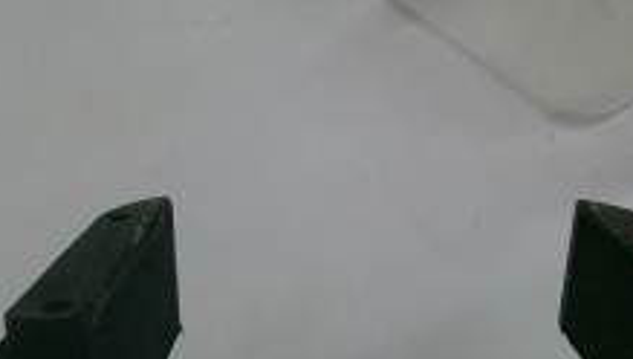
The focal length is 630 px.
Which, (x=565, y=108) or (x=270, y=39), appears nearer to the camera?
(x=565, y=108)

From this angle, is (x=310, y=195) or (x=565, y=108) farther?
(x=565, y=108)

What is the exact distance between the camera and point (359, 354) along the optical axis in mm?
182

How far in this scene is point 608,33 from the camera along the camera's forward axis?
0.209 m

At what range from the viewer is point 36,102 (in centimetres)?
26.1

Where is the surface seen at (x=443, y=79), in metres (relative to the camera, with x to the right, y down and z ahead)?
(0.053, -0.042, 0.266)

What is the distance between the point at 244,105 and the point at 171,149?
0.036 m

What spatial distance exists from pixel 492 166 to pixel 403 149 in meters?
0.033

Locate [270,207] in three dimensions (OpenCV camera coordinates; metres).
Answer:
(-0.016, 0.010, 0.220)

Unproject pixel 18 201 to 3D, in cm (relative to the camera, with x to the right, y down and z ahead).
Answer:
(-10.7, 0.8, 22.5)

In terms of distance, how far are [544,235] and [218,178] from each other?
116mm

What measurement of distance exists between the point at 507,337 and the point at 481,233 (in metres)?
0.039

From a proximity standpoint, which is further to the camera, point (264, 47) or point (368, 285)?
point (264, 47)

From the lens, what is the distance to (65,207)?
8.74 inches

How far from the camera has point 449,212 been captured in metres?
0.218

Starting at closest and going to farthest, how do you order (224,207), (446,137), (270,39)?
(224,207) < (446,137) < (270,39)

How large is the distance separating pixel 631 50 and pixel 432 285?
4.12 inches

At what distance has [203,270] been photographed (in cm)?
20.3

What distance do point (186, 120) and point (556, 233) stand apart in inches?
5.71

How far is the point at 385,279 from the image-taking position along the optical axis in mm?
199

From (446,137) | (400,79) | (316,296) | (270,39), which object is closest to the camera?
(316,296)

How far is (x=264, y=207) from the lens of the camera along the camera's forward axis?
220 millimetres

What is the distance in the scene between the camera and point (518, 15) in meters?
0.235
